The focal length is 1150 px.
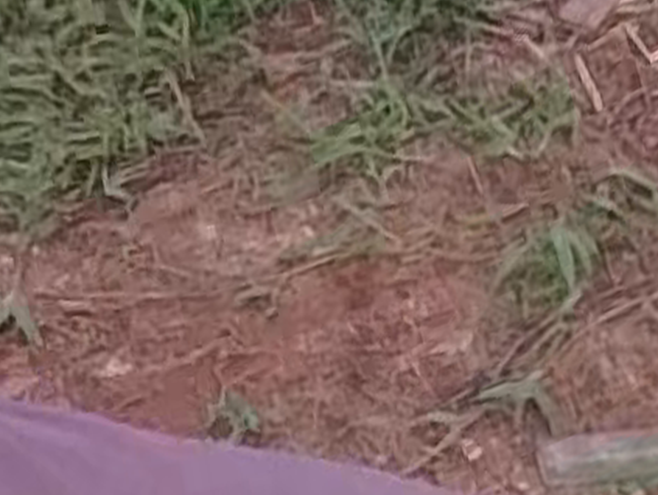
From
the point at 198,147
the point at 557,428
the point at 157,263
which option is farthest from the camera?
the point at 198,147

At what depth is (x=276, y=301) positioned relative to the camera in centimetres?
85.7

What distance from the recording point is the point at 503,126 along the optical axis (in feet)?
3.280

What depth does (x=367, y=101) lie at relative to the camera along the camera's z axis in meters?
1.031

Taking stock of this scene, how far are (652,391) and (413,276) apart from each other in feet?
0.642

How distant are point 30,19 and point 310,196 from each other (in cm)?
44.9

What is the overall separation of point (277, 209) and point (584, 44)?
40.2 centimetres

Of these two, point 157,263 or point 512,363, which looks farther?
point 157,263

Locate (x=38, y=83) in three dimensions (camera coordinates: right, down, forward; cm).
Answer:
(-26.7, -15.1, 105.8)

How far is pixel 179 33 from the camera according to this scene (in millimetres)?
1121

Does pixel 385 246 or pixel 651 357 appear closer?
pixel 651 357

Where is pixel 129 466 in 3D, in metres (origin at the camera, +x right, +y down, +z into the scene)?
(-0.046, 0.050, 0.265)

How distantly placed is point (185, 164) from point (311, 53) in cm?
20.5

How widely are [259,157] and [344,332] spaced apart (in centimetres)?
22.3

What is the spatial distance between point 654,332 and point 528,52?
0.398 meters

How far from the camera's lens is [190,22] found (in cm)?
112.5

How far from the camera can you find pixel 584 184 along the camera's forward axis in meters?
0.953

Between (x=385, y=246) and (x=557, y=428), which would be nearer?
(x=557, y=428)

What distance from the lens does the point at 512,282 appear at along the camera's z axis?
0.860m

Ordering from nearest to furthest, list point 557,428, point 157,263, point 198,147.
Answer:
point 557,428, point 157,263, point 198,147

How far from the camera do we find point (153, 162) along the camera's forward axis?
0.978m

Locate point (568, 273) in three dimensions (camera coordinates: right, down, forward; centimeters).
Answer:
(17.6, 1.9, 84.8)

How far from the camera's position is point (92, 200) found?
3.078ft
